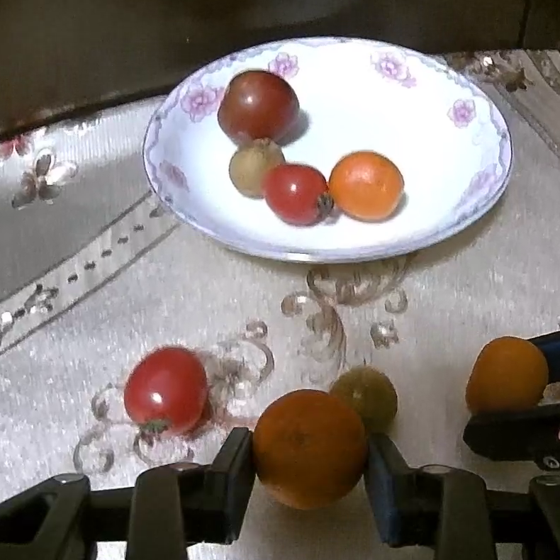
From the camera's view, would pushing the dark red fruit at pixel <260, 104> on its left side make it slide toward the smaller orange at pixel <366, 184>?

yes

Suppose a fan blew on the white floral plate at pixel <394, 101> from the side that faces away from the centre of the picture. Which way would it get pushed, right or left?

left

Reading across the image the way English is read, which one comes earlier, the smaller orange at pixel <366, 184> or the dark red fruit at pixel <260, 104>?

the dark red fruit

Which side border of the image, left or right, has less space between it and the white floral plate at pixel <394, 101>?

right

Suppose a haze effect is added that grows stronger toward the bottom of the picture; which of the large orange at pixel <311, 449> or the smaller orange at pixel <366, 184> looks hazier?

the large orange

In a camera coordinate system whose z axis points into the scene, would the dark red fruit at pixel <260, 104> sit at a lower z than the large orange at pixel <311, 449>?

no

